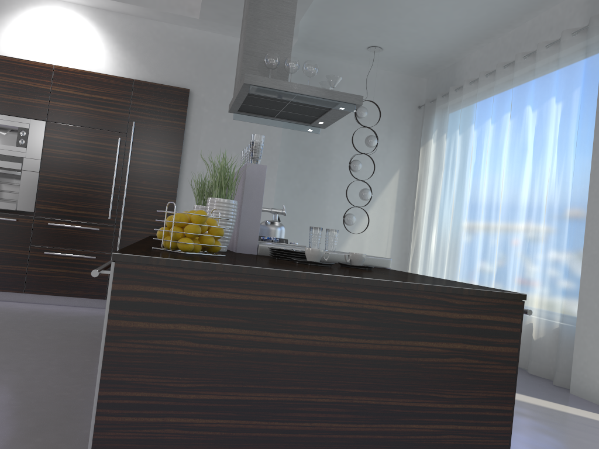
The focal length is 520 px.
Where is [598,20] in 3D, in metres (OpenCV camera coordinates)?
(2.50, -1.70, 4.34)

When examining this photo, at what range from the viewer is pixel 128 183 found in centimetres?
560

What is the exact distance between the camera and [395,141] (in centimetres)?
737

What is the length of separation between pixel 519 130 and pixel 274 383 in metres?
4.59

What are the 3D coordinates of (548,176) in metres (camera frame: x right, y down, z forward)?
(2.28, -0.44, 4.76)

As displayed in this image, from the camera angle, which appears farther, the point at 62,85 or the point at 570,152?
the point at 62,85

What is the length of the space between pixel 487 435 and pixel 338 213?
5577mm

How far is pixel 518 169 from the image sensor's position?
5165mm

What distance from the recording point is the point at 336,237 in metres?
2.79

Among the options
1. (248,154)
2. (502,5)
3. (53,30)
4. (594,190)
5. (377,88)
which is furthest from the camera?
(377,88)

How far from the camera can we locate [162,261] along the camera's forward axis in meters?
1.40

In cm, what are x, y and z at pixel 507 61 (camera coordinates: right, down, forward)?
(227, -179, 567)

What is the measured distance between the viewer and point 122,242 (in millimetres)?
5576

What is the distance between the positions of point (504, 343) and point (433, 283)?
0.29m

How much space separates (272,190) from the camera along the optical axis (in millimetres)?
6049

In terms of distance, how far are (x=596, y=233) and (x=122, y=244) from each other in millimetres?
4488

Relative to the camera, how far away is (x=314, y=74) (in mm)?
3950

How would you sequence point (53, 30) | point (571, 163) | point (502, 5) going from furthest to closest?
1. point (53, 30)
2. point (502, 5)
3. point (571, 163)

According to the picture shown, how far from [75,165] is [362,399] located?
482 centimetres

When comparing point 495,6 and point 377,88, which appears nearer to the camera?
point 495,6

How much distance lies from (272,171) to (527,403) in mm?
3607

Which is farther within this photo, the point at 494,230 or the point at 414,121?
the point at 414,121

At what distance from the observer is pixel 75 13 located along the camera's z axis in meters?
5.53
